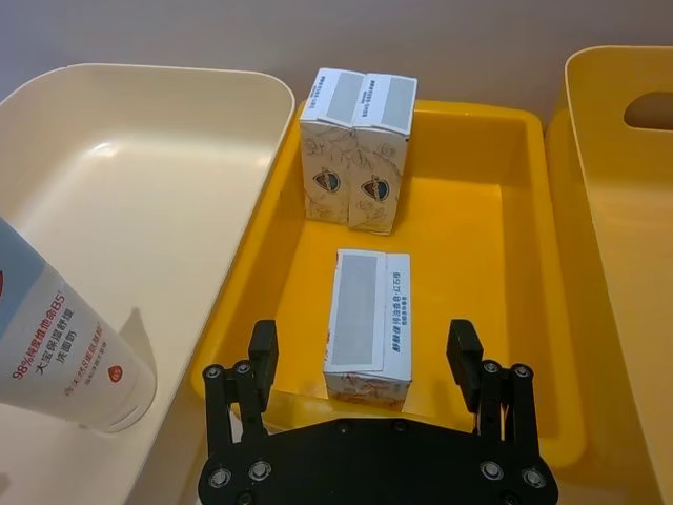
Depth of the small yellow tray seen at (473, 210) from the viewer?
34.1 cm
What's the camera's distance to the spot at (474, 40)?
28.6 cm
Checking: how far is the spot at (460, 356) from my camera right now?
15.4 cm
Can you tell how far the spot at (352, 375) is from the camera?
16.4 cm
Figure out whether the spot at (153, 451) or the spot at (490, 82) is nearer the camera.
the spot at (153, 451)
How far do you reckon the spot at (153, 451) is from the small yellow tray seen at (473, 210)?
28.0 cm
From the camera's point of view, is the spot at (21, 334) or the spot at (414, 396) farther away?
the spot at (414, 396)
